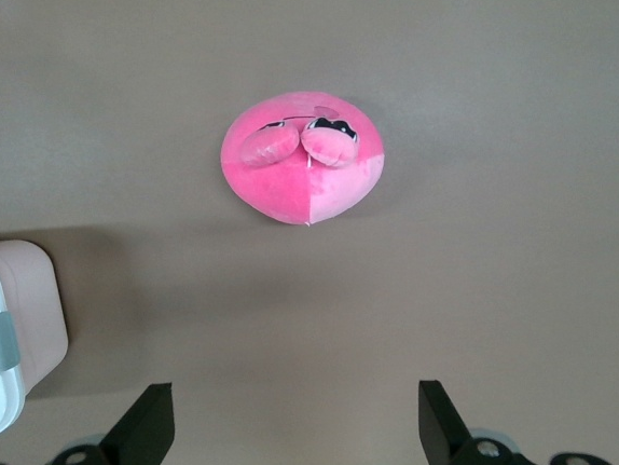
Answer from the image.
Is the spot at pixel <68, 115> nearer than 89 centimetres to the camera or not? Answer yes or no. Yes.
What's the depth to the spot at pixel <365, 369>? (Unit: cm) 61.8 centimetres.
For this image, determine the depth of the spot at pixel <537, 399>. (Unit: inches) 24.1 inches.
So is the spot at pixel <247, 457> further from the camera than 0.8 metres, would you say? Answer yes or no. No.
